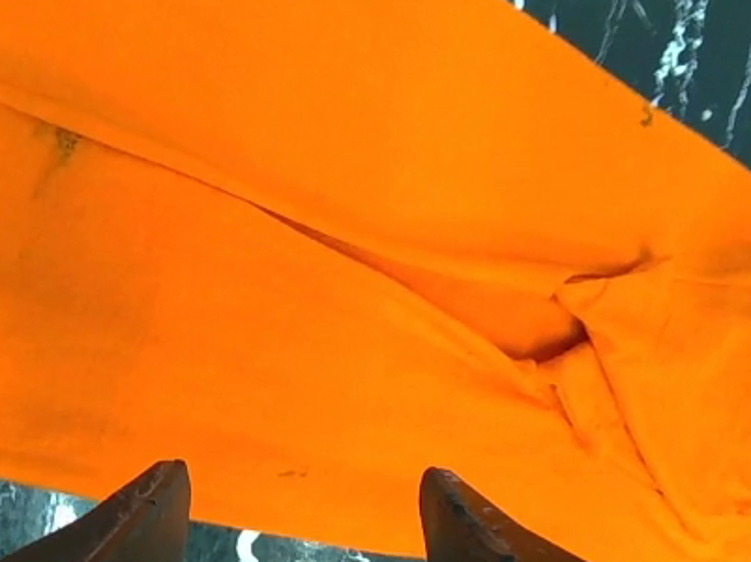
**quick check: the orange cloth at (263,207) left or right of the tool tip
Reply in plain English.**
The side of the gripper that the orange cloth at (263,207) is on is the left.

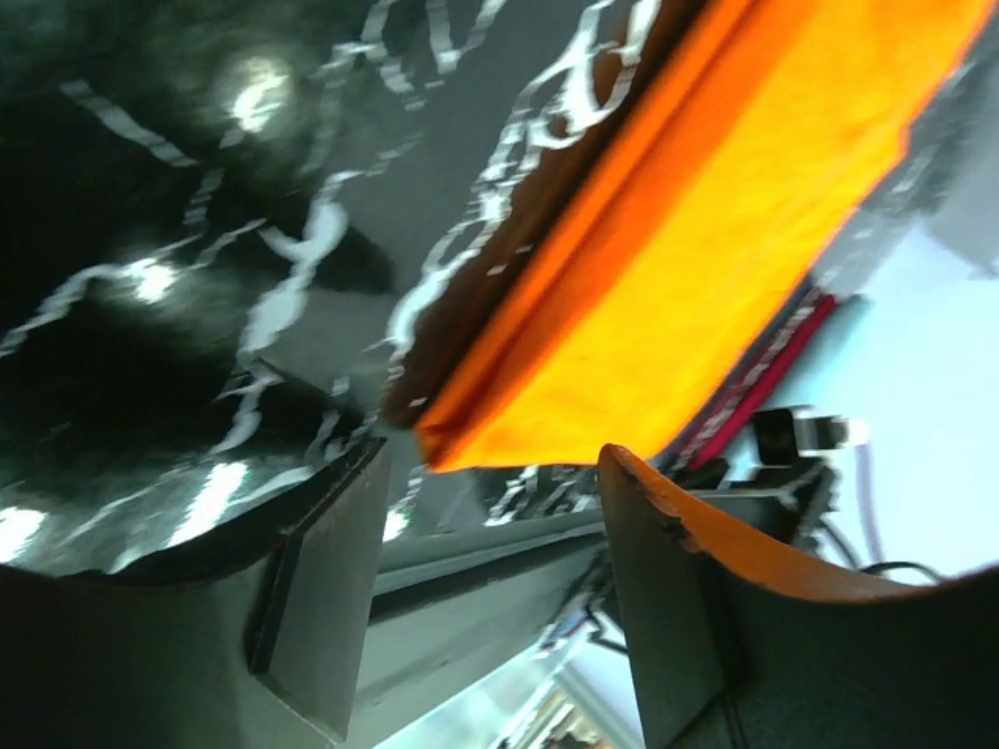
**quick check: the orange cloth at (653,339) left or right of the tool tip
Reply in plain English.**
The side of the gripper that the orange cloth at (653,339) is on is the right.

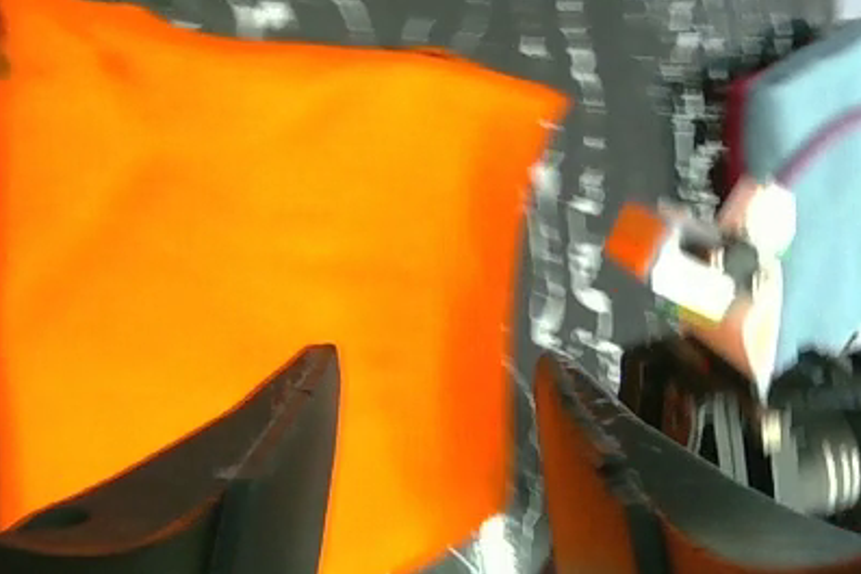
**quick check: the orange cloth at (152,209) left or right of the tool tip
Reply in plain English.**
The side of the gripper that the orange cloth at (152,209) is on is the left.

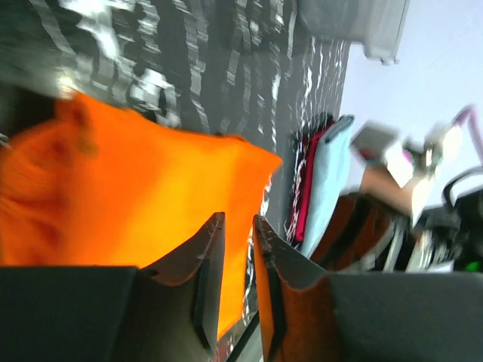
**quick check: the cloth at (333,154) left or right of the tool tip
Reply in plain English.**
The side of the gripper that the cloth at (333,154) is on is the right.

